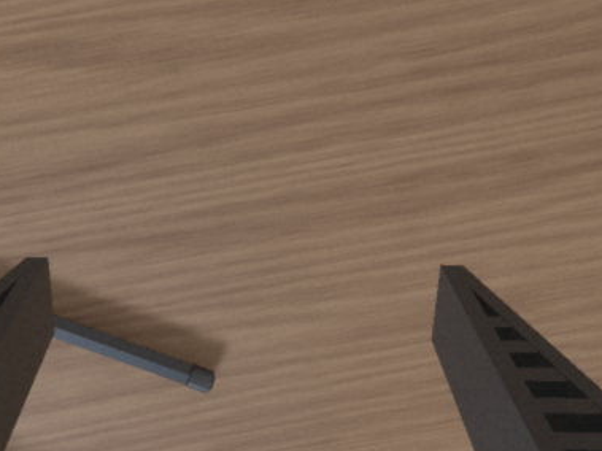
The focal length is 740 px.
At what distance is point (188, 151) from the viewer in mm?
250

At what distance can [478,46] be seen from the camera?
0.248m

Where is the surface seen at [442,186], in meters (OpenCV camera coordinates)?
(0.049, -0.014, 0.267)

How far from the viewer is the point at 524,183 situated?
27.0 centimetres

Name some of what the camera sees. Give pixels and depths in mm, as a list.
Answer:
- pencil (121, 350): 269 mm

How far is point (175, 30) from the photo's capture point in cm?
23.4

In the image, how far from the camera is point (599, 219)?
0.915ft

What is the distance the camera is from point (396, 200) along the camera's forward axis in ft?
0.875

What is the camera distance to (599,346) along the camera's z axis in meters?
0.301

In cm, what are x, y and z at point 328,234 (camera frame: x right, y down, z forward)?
(0.9, 0.3, 26.9)

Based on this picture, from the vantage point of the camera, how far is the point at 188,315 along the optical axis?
0.275 metres
